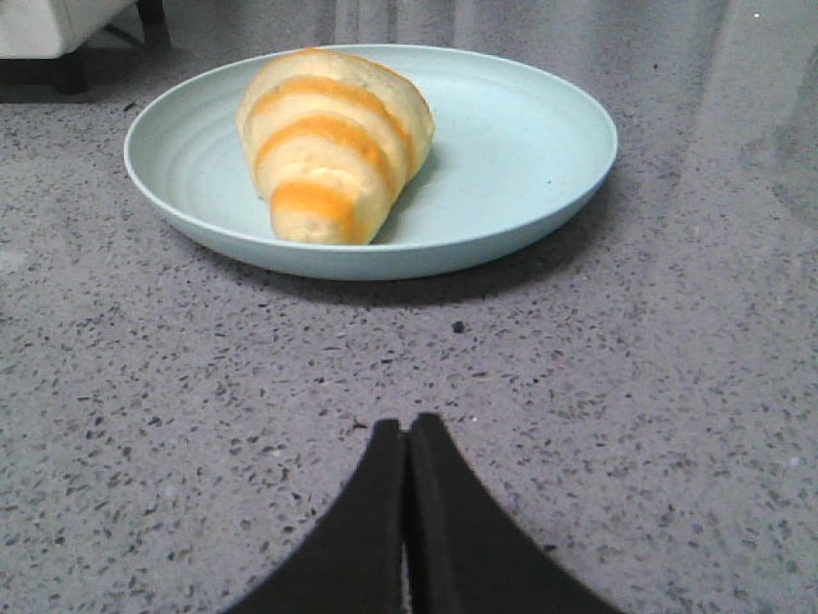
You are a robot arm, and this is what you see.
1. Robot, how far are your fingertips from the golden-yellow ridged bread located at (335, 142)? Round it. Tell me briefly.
14 cm away.
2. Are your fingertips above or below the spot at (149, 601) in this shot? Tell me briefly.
In the shot, the fingertips are above the spot at (149, 601).
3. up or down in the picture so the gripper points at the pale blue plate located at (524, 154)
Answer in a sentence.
Go up.
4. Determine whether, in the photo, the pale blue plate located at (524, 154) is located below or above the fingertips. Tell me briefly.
The pale blue plate located at (524, 154) appears above the fingertips in the photo.
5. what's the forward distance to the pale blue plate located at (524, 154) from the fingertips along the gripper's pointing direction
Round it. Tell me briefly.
20 cm or so.
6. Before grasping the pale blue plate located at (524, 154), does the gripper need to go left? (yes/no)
No
